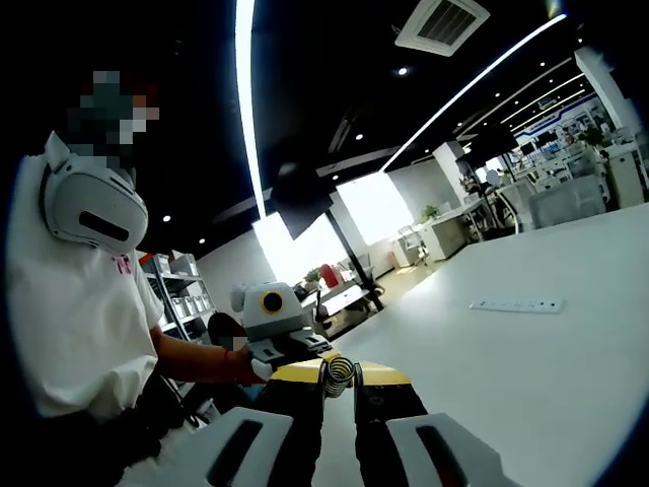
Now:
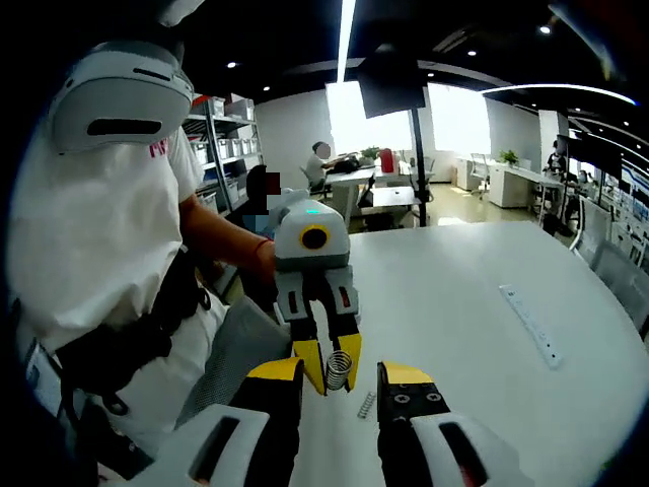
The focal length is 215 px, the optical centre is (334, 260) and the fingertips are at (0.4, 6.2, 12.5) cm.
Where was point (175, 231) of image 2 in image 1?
[150, 347]
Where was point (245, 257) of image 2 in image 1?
[218, 368]
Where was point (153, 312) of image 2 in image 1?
[137, 409]
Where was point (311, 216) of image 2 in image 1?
[266, 286]
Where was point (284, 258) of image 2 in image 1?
[253, 326]
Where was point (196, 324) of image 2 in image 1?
[185, 435]
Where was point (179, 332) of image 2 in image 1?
[168, 439]
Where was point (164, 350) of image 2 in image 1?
[154, 451]
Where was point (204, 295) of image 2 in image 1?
[189, 415]
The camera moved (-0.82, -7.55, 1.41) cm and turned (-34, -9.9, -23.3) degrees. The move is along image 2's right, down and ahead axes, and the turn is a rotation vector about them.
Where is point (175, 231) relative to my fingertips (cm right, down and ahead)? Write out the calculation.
Same point in image 1: (150, 347)
Lens distortion: too large to triangulate
Depth ≈ 21.5 cm
Right of the camera ≈ -19.9 cm
Down from the camera ≈ -3.6 cm
From the fingertips = (right, down, depth) - fingertips = (-19.9, -3.6, 21.5) - (0.4, 6.2, 12.5) = (-20.3, -9.8, 9.0) cm
Between the fingers? no
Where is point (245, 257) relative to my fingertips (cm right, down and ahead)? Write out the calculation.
Same point in image 1: (218, 368)
Lens distortion: too large to triangulate
Depth ≈ 31.1 cm
Right of the camera ≈ -13.6 cm
Down from the camera ≈ -0.5 cm
From the fingertips = (right, down, depth) - fingertips = (-13.6, -0.5, 31.1) - (0.4, 6.2, 12.5) = (-14.0, -6.7, 18.6) cm
Between the fingers? no
